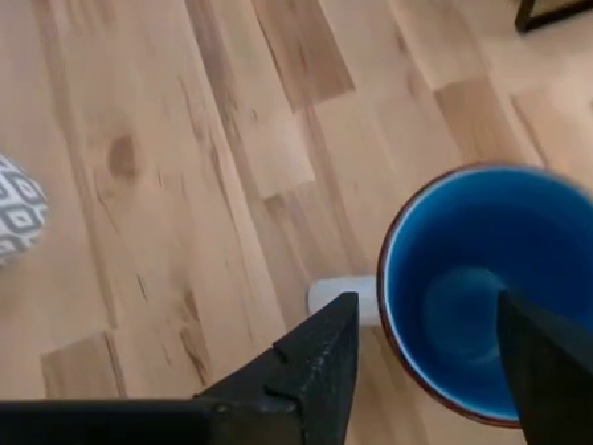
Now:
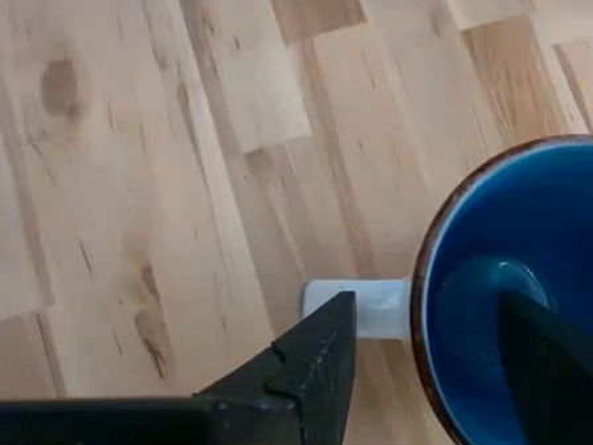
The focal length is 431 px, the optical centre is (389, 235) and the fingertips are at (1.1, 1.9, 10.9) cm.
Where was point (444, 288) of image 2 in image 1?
[429, 293]
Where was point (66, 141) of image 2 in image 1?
[126, 197]
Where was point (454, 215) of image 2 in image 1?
[406, 228]
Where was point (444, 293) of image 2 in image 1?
[430, 297]
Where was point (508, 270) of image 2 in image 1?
[480, 279]
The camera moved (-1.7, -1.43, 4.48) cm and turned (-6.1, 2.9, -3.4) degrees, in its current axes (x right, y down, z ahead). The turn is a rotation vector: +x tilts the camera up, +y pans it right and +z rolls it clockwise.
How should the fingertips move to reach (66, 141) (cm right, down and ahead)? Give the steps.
Match in image 1: (126, 197)
Lens distortion: small
With the camera's turn undone = (126, 197) rotated by (6.1, -2.9, 3.4) degrees = (94, 131)
Shift in x = 94 − 66 = 28 px
Pixels from centre = 94 − 389 = -295 px
Depth = (focal length × move right − pixels from centre × move ahead) / shift = (431 × (-1.7) − (-295) × 4.48) / 28 = (-732.7 − (-1321.6)) / 28 = 588.9 / 28 = 21.0 cm
Right of the camera ≈ -16.0 cm
Down from the camera ≈ -4.6 cm
From the fingertips = (right, down, depth) − fingertips = (-16.0, -4.6, 21.0) − (1.1, 1.9, 10.9) = (-17.1, -6.5, 10.1) cm
If I closed now, would that point be between the fingertips? no
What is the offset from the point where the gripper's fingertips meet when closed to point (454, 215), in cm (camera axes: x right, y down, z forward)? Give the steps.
Match in image 1: (406, 228)
Lens distortion: small
With the camera's turn undone = (406, 228) rotated by (6.1, -2.9, 3.4) degrees = (386, 182)
Shift in x = 386 − 454 = -68 px
Pixels from centre = 386 − 389 = -3 px
Depth = (focal length × move right − pixels from centre × move ahead) / shift = (431 × (-1.7) − (-3) × 4.48) / (-68) = (-732.7 − (-13.44)) / (-68) = -719.26 / (-68) = 10.6 cm
Right of the camera = (x − centre x) × depth / focal length = (454 − 389) × 10.6 / 431 = 1.6 cm
Down from the camera = (y − centre y) × depth / focal length = (215 − 235) × 10.6 / 431 = -0.5 cm
From the fingertips = (right, down, depth) − fingertips = (1.6, -0.5, 10.6) − (1.1, 1.9, 10.9) = (0.5, -2.4, -0.3) cm
If I closed now, would that point be between the fingertips? no
